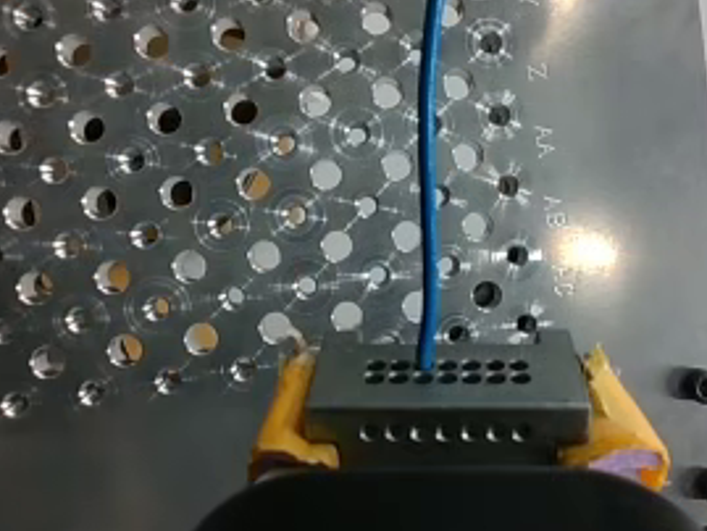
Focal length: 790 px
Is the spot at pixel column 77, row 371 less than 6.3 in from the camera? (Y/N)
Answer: N.
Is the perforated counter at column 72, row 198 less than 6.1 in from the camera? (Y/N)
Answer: N.
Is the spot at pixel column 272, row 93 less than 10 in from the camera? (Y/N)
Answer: Y.
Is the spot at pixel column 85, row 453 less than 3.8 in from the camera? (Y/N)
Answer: N.
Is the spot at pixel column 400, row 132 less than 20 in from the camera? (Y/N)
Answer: Y.
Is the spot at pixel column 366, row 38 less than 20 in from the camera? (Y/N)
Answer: Y.
